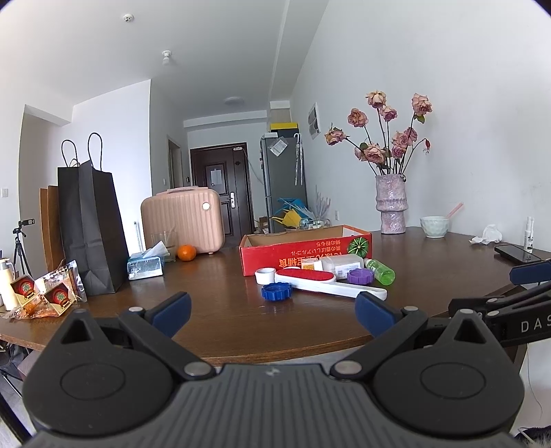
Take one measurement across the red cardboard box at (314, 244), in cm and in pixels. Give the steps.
Actual size ~ 32.0 cm
Opposite edges: (240, 256), (371, 236)
Size in pixels = sqrt((371 - 240)**2 + (256 - 236)**2) = 133 px
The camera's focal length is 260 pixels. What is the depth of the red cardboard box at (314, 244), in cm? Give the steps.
Depth = focal length * actual size / size in pixels = 260 * 32.0 / 133 = 62.6 cm
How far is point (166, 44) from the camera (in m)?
2.031
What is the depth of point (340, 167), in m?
2.112
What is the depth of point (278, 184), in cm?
350.2
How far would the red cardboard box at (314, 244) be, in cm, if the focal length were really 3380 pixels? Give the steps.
Depth = focal length * actual size / size in pixels = 3380 * 32.0 / 133 = 813.2 cm
